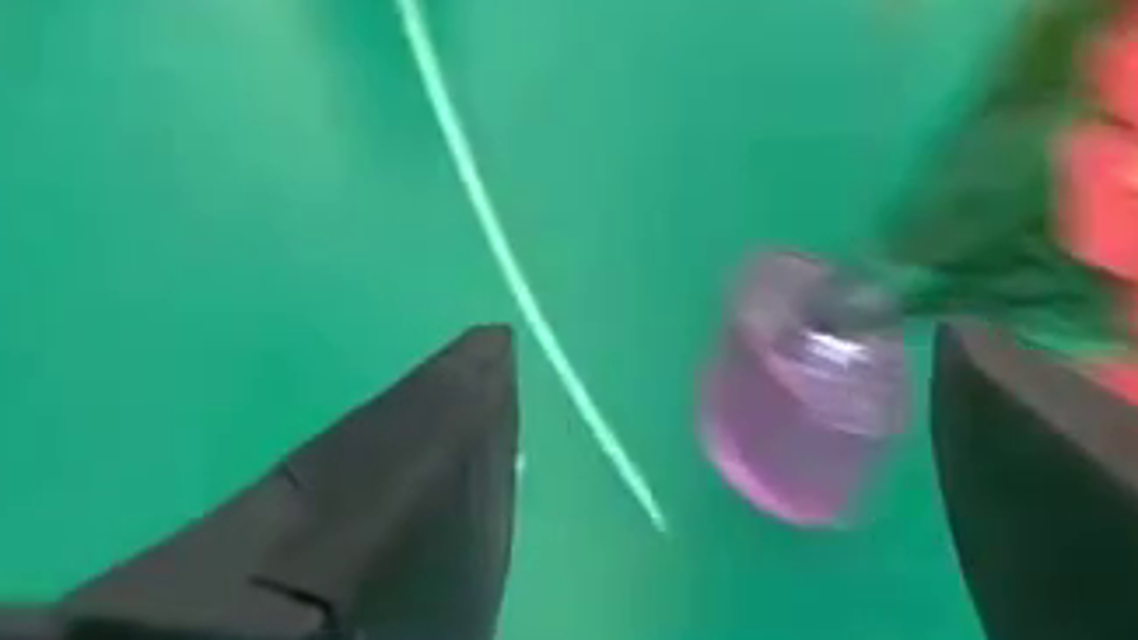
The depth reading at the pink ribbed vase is thirteen inches.
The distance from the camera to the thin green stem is nineteen inches.
